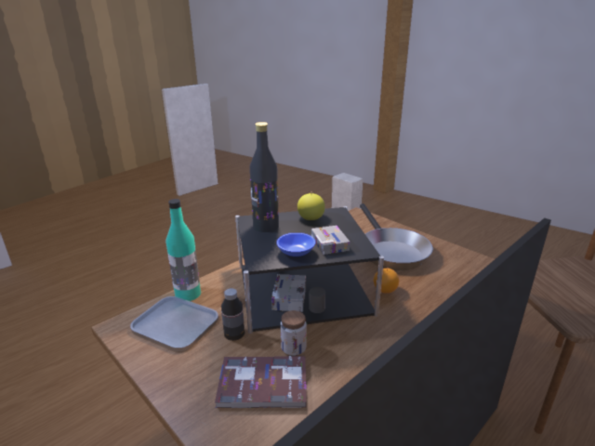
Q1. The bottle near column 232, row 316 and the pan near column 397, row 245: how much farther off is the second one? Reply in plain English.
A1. By about 45.9 cm.

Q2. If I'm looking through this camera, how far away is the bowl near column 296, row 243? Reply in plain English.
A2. Somewhere near 113.2 cm.

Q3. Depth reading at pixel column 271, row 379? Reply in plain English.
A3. Roughly 94.1 cm from the viewpoint.

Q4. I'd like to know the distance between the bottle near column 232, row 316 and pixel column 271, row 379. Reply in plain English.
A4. My estimate is 18.6 cm.

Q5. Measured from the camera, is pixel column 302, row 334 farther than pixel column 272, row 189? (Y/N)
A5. N

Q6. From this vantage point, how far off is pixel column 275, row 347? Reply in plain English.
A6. It's 105.6 cm away.

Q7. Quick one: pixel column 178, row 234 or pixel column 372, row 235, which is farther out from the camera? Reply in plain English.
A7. Farther: pixel column 372, row 235

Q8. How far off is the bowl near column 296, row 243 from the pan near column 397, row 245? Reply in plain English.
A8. roughly 51.6 cm

